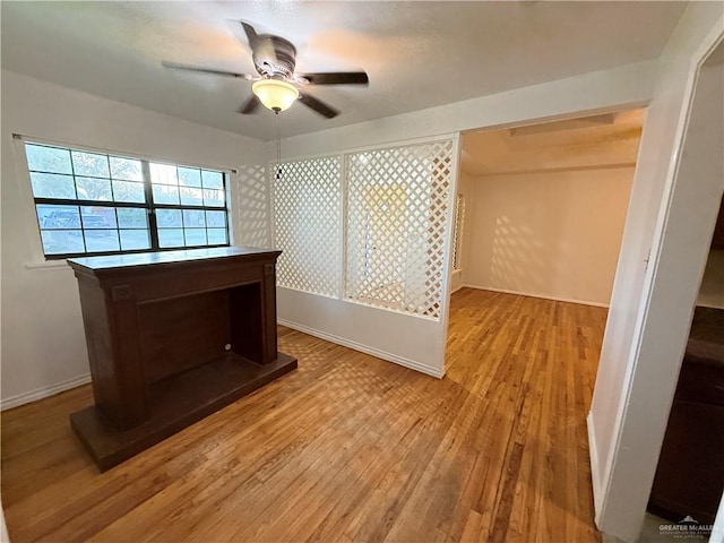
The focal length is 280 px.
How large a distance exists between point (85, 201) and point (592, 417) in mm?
4295

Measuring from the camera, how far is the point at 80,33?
150cm

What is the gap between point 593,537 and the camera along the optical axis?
1.29m

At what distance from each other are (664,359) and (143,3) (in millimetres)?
2709

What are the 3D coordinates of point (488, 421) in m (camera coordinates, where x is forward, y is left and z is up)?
(2.04, -0.92, -1.09)

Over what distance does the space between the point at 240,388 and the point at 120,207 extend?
6.62 feet

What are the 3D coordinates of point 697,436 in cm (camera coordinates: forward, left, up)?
(124, -148, -72)

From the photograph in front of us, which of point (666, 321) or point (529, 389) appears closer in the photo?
point (666, 321)

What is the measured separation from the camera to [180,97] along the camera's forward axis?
2.31 m

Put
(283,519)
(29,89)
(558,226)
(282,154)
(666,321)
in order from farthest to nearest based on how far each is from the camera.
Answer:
(558,226), (282,154), (29,89), (283,519), (666,321)

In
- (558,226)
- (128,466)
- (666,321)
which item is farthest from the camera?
(558,226)

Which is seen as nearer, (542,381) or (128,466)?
(128,466)

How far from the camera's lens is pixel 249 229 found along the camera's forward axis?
3.68m

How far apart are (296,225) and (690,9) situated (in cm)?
331

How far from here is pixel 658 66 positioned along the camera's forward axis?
158 cm

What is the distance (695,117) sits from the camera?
1011mm

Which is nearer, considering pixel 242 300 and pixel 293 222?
pixel 242 300

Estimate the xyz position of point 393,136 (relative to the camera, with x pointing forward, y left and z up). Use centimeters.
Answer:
(266, -29, 128)

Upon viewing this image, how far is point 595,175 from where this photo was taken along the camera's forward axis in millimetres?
4777

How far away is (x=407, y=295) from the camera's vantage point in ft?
9.34

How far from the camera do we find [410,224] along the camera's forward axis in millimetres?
2818

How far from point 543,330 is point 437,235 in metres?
2.37

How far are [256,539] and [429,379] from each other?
5.69ft
